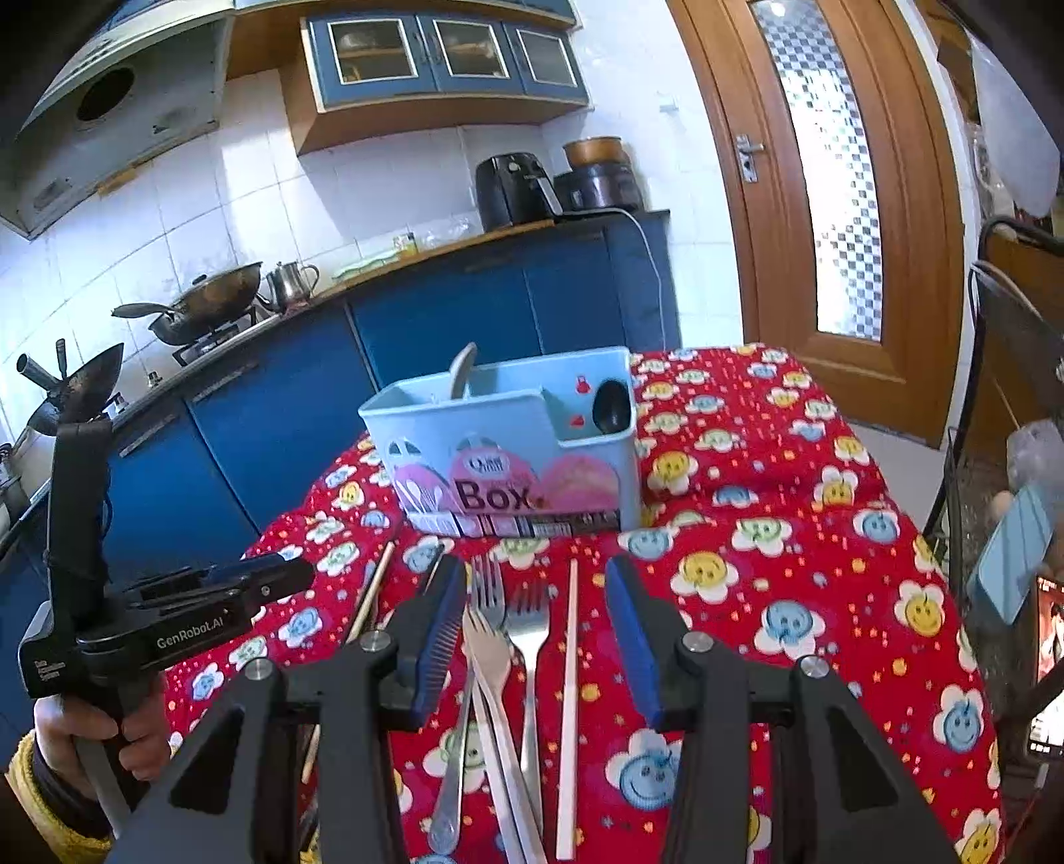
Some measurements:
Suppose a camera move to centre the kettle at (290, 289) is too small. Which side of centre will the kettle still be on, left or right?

left

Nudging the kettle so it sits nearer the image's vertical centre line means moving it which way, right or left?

right

